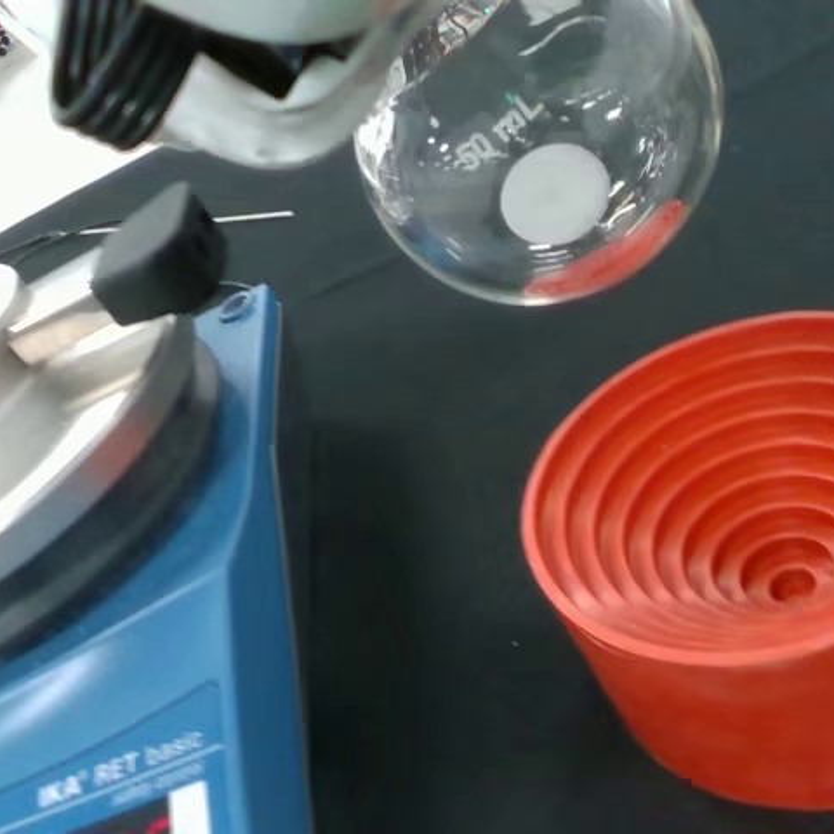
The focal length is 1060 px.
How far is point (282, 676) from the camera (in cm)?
25.2
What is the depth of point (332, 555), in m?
0.340
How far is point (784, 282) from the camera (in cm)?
33.1
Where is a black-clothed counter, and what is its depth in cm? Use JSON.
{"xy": [391, 522], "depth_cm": 33.8}
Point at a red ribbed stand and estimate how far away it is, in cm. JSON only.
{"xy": [749, 558], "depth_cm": 24.9}
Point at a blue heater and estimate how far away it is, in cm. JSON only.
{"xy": [46, 589], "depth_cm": 27.1}
